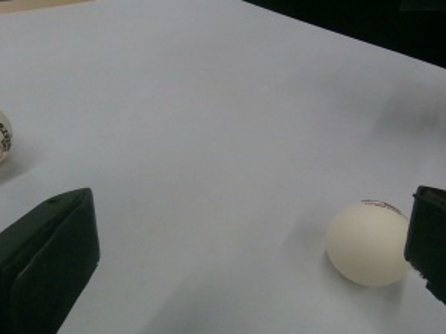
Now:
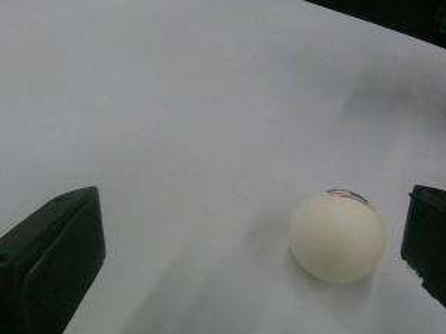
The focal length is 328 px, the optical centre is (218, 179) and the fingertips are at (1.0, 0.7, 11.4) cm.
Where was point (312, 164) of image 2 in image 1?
[344, 179]
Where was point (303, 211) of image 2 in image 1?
[339, 219]
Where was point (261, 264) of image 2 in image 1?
[298, 268]
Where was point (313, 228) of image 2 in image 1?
[350, 233]
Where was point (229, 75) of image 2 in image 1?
[265, 97]
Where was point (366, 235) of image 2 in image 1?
[400, 241]
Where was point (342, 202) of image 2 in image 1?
[376, 211]
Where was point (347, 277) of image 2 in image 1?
[380, 281]
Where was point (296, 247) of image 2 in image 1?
[331, 253]
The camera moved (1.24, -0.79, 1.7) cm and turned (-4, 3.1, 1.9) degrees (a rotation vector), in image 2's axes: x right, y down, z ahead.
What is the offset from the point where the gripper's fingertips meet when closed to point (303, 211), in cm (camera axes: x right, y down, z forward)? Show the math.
Same point in image 1: (339, 219)
Lens distortion: small
With the camera's turn undone = (339, 219) rotated by (4, -3.1, -1.9) degrees = (319, 192)
Disparity in y = 192 - 211 = -19 px
Pixels from centre = 192 - 179 = 13 px
Depth = (focal length * move down - pixels from centre * move ahead) / disparity = (328 * (-0.79) - 13 * 1.7) / (-19) = (-259.12 - 22.1) / (-19) = -281.22 / (-19) = 14.8 cm
Right of the camera = (x - centre x) * depth / focal length = (303 - 218) * 14.8 / 328 = 3.8 cm
Down from the camera = (y - centre y) * depth / focal length = (211 - 179) * 14.8 / 328 = 1.4 cm
From the fingertips = (right, down, depth) - fingertips = (3.8, 1.4, 14.8) - (1.0, 0.7, 11.4) = (2.8, 0.7, 3.4) cm
If I closed now, would that point be between the fingertips? no
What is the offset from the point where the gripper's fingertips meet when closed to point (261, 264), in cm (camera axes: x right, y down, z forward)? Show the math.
Same point in image 1: (298, 268)
Lens distortion: small
With the camera's turn undone = (298, 268) rotated by (4, -3.1, -1.9) degrees = (281, 241)
Disparity in y = 241 - 264 = -23 px
Pixels from centre = 241 - 179 = 62 px
Depth = (focal length * move down - pixels from centre * move ahead) / disparity = (328 * (-0.79) - 62 * 1.7) / (-23) = (-259.12 - 105.4) / (-23) = -364.52 / (-23) = 15.8 cm
Right of the camera = (x - centre x) * depth / focal length = (261 - 218) * 15.8 / 328 = 2.1 cm
Down from the camera = (y - centre y) * depth / focal length = (264 - 179) * 15.8 / 328 = 4.1 cm
From the fingertips = (right, down, depth) - fingertips = (2.1, 4.1, 15.8) - (1.0, 0.7, 11.4) = (1.1, 3.4, 4.4) cm
If I closed now, would that point be between the fingertips? no
